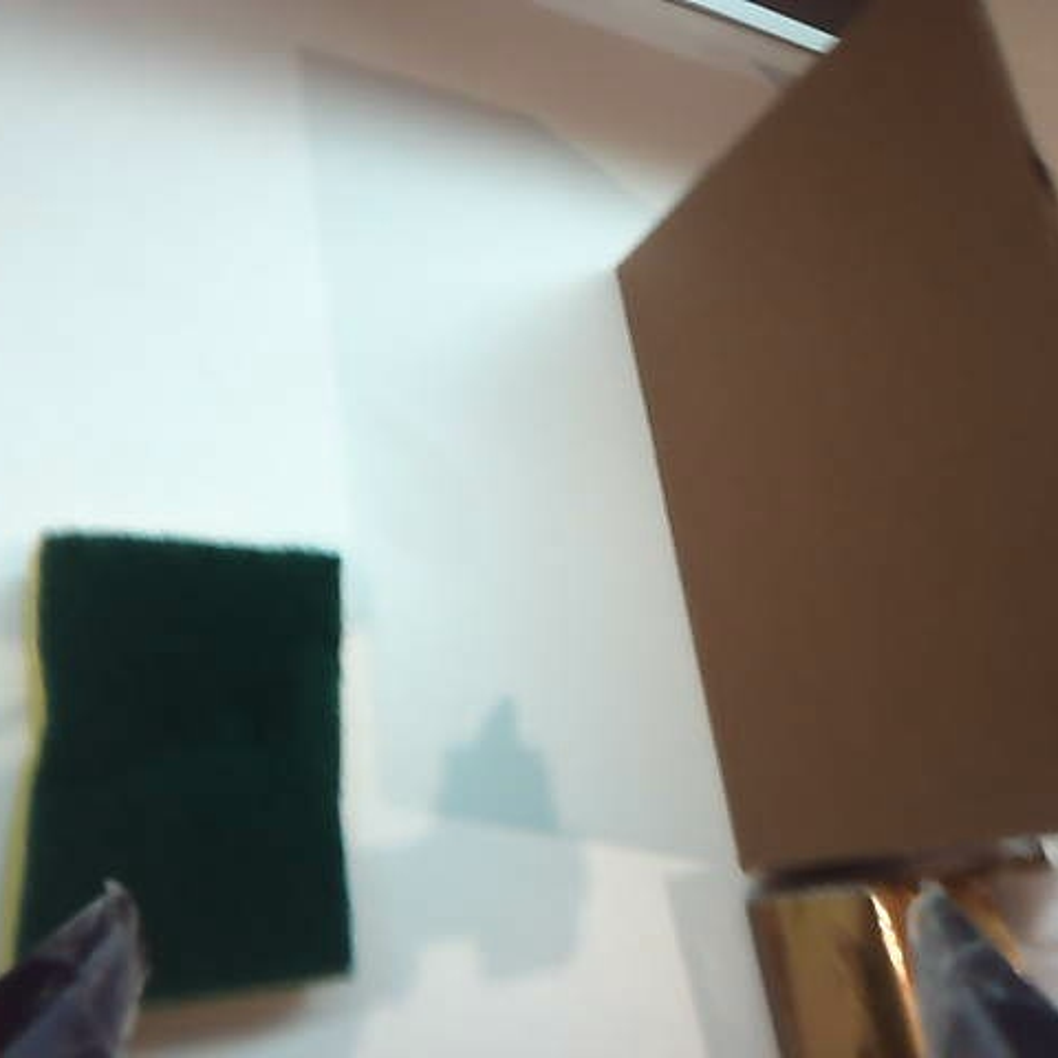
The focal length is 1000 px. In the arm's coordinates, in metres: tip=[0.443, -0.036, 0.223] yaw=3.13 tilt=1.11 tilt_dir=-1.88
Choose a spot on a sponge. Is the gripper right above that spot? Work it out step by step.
Sponge: pixel (188, 750)
Where the gripper would land: (153, 1026)
Error right in the picture ≈ -0.012 m (measured parallel to the ground, though from here the point appears right of the landing spot)
Error up in the picture ≈ 0.056 m
Picture right, in the arm's axes = (cos(yaw), sin(yaw)) = (cos(3.13), sin(3.13)) = (-1.000, 0.012)
Picture up, in the arm's axes = (-sin(yaw), cos(yaw)) = (-0.012, -1.000)
Move = error right * picture right + error up * picture up = -0.012 * (-1.000, 0.012) + 0.056 * (-0.012, -1.000) = (0.011, -0.056) m
Target = tip + move = (0.443, -0.036) + (0.011, -0.056) = (0.454, -0.092) m
Length of the move = sqrt(0.011^2 + (-0.056)^2) = 0.057 m
Lined up (within 0.02 m)? 0.057 >= 0.02, so no
